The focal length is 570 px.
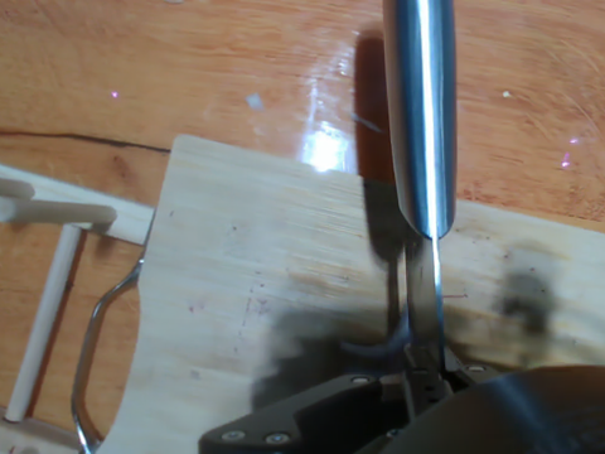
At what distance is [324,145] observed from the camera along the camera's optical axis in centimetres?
30.4

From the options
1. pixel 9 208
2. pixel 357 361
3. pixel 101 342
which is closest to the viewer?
pixel 9 208

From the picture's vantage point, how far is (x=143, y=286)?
288 millimetres

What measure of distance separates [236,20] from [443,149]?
0.177 metres

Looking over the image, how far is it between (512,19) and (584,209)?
4.31 inches

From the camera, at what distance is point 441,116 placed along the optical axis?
0.569 feet

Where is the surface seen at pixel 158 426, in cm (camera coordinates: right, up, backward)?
(-7.1, -9.9, -28.6)

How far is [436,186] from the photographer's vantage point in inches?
6.95

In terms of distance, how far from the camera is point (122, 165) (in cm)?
30.8

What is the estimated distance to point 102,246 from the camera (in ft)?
1.005

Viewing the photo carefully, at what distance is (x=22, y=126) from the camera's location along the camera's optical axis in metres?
0.311

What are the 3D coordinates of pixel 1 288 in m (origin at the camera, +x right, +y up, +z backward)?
(-0.157, -0.032, -0.308)

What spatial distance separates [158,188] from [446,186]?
17.8 cm

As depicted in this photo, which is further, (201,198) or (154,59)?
(154,59)

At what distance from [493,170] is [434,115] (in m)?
0.143

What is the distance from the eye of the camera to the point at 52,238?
0.308m

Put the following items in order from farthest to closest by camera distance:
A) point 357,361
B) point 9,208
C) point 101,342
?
point 101,342 > point 357,361 > point 9,208

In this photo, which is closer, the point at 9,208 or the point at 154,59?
the point at 9,208

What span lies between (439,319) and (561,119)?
18.6 centimetres

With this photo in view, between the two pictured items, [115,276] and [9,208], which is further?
[115,276]

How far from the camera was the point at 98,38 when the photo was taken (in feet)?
1.020

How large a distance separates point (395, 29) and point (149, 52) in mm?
177

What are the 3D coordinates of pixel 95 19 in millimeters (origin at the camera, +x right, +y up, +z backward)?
(-110, 110, -311)
